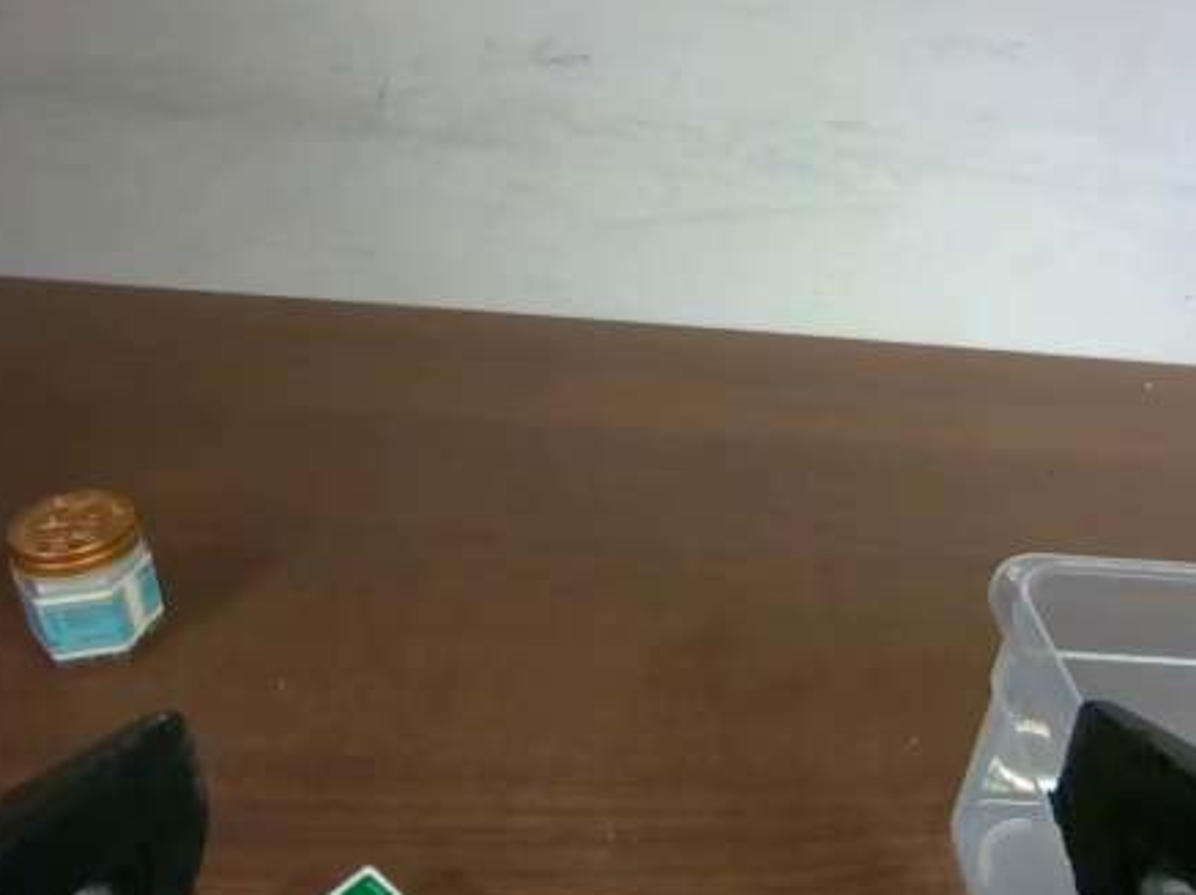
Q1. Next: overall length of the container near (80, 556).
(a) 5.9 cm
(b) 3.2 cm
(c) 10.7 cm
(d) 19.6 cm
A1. (a)

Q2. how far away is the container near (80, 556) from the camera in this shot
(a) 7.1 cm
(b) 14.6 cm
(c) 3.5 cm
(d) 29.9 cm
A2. (d)

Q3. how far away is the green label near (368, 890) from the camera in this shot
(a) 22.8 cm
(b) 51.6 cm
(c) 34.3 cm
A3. (a)

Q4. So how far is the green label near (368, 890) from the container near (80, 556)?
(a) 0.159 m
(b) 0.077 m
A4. (a)

